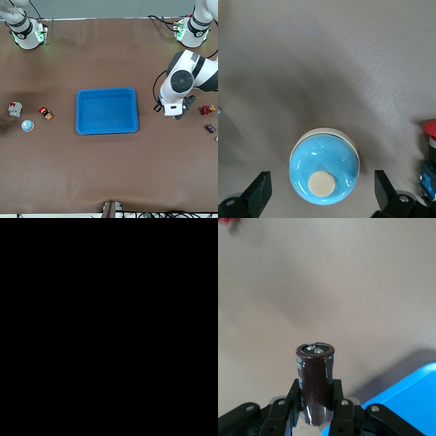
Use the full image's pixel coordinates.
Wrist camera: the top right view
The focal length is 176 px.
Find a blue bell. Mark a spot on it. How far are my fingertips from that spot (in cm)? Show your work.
Where the fingertips would meet: at (322, 173), depth ≈ 16.4 cm
Blue bell: at (323, 166), depth ≈ 13.0 cm
Forward = object depth - fingertip depth = 13.0 - 16.4 = -3.4 cm
Right of the fingertips ≈ 0.3 cm
Down from the fingertips ≈ -1.8 cm
Total distance = √(forward² + right² + down²) = √((-3.4)² + 0.3² + (-1.8)²) = 3.9 cm
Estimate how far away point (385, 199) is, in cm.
11.6
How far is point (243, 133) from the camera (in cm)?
16.7
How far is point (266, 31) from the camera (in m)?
0.152
